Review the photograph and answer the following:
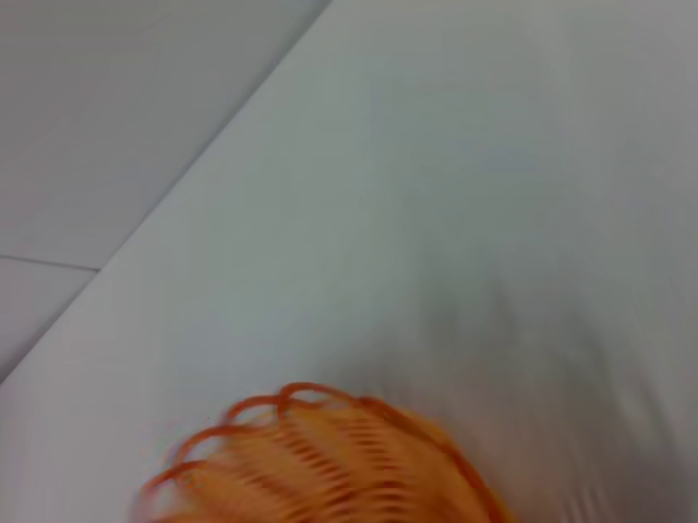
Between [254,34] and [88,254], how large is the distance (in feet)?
0.817

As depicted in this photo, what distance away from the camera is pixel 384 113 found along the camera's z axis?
0.296 metres

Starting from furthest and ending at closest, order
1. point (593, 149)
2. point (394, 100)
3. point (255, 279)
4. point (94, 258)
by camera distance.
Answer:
point (94, 258) > point (255, 279) > point (394, 100) > point (593, 149)

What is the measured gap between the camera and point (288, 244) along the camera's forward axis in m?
0.341

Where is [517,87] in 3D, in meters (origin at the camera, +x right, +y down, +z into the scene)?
(0.059, -0.064, 0.241)

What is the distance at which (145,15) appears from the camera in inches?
12.53

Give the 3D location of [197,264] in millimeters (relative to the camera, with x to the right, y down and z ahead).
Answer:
(-99, 1, 414)

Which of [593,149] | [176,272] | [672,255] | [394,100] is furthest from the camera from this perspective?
[176,272]

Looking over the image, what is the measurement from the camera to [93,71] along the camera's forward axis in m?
0.340

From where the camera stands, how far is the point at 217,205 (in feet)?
1.332

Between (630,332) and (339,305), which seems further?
(339,305)

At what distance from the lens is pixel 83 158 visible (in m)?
0.402

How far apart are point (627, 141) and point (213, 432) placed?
26.7cm

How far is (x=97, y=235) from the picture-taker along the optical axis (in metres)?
0.486

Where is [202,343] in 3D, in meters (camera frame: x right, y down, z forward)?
(-0.092, 0.048, 0.395)

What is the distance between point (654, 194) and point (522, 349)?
0.212ft

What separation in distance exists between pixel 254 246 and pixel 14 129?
0.145m

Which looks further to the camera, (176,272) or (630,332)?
(176,272)

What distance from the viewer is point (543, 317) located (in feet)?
0.719

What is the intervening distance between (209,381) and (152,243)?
137 millimetres

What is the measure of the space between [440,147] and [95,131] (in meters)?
0.219

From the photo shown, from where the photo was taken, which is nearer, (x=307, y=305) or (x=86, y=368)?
(x=307, y=305)

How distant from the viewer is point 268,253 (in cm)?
35.4
